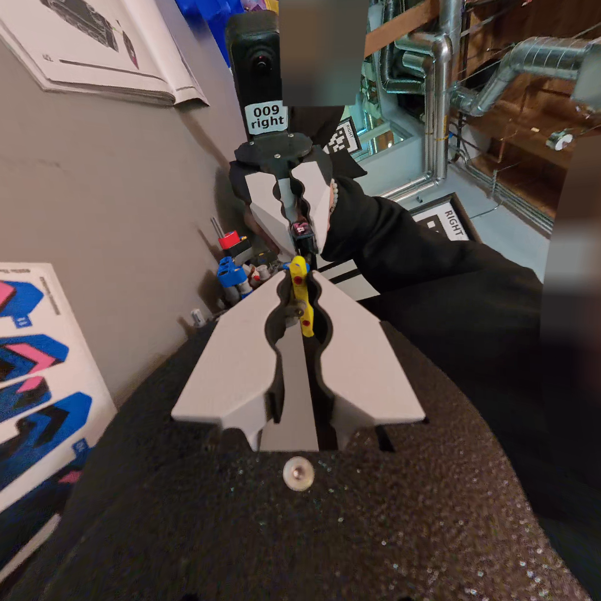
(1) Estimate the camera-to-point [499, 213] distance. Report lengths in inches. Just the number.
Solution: 121.6
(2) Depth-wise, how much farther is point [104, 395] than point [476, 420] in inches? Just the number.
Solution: 0.9
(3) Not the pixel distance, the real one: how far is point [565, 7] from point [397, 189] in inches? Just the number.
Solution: 80.7
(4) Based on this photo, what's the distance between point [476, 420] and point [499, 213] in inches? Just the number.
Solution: 157.7
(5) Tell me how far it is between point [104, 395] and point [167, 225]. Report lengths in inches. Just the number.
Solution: 4.1
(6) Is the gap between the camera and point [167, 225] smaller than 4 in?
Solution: No.
